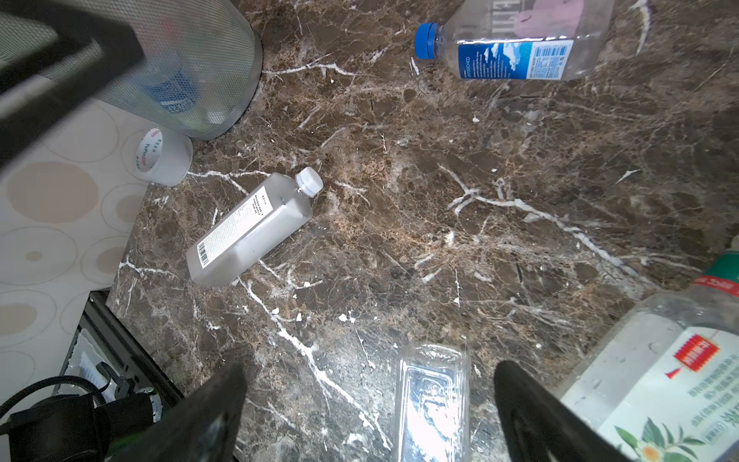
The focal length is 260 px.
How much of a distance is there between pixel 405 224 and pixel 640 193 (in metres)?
0.20

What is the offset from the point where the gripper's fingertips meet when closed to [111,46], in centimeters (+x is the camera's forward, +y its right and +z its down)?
(2.1, -11.4, -12.7)

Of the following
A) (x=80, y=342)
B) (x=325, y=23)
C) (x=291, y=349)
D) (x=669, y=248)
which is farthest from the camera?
(x=80, y=342)

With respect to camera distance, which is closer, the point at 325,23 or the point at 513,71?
the point at 513,71

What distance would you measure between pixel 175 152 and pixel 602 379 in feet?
1.98

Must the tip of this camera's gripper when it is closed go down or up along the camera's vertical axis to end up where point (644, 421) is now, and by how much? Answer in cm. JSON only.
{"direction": "down", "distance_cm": 5.5}

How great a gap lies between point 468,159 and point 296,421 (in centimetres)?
34.1

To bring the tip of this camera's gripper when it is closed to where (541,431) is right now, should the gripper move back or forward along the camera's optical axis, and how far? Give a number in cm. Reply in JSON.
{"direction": "back", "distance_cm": 2.7}

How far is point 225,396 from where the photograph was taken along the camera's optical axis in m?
0.08

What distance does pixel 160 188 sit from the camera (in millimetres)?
497

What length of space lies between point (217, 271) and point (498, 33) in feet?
1.27

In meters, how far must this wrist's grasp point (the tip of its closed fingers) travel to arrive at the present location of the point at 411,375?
0.13

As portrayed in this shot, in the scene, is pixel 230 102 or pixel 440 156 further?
pixel 230 102

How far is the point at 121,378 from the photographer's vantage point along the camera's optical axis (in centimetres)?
43.0

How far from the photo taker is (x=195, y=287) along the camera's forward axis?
413 mm

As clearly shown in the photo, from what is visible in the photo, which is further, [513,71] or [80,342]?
[80,342]

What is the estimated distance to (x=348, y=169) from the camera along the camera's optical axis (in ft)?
1.08

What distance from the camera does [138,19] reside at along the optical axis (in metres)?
0.29

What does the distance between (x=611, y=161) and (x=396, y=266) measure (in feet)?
0.69

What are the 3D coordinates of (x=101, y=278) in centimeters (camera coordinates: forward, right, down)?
(54.8, -56.9, 10.0)

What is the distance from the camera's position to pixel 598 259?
216 mm

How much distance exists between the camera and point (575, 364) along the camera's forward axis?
211 millimetres

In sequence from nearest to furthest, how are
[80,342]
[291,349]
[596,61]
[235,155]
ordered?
1. [596,61]
2. [291,349]
3. [235,155]
4. [80,342]

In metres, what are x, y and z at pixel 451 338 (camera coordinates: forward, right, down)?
(0.252, 0.080, 0.100)

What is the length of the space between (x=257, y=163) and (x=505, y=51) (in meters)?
0.34

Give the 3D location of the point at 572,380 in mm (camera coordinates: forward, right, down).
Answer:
(211, 166, 116)

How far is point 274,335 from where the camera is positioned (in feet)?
1.10
